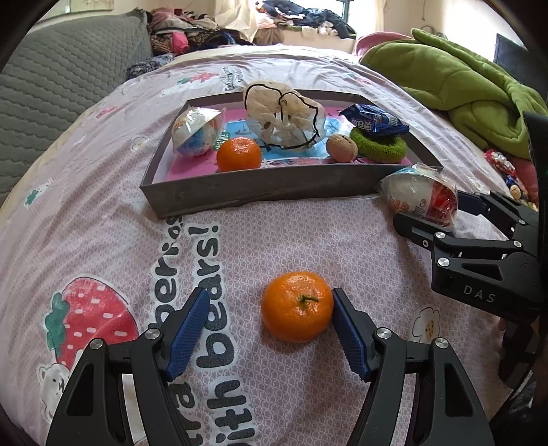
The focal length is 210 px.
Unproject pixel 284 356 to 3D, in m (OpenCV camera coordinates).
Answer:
(0.007, 0.068, 0.104)

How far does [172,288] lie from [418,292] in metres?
0.170

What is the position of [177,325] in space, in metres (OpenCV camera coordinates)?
(-0.041, 0.039, 0.080)

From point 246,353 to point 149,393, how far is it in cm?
6.8

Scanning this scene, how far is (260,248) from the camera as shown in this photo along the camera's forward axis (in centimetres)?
14.4

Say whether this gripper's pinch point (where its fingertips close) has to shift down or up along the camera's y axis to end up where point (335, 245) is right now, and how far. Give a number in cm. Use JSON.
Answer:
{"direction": "up", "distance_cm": 2.8}

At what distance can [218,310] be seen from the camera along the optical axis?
0.117 meters

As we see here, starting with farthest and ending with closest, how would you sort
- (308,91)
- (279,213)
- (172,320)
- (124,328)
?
(308,91)
(279,213)
(124,328)
(172,320)

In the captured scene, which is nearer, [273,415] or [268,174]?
[273,415]

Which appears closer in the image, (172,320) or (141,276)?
(172,320)

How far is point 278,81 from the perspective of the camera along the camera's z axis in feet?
1.296

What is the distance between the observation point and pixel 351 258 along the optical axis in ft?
0.442

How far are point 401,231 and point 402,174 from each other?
4.5cm

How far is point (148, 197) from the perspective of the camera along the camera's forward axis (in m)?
0.151

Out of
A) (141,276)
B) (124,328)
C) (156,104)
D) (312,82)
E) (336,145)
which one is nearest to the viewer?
(124,328)

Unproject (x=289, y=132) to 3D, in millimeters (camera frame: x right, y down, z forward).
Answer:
(20, -107, 200)

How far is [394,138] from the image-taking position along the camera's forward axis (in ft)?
0.678

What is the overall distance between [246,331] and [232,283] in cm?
3.2

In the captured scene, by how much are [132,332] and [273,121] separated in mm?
222

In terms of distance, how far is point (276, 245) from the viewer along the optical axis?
14.4 centimetres

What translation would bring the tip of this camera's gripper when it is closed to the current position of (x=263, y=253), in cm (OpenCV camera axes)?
(-0.5, -2.3, 1.1)

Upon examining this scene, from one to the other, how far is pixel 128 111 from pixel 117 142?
166 millimetres

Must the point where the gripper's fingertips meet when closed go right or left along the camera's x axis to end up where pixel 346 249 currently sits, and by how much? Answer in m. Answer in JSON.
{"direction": "right", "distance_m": 0.053}

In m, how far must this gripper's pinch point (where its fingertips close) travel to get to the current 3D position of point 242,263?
0.026

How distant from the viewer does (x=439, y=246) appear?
0.323ft

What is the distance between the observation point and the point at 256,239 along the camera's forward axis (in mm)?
149

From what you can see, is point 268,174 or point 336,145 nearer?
point 268,174
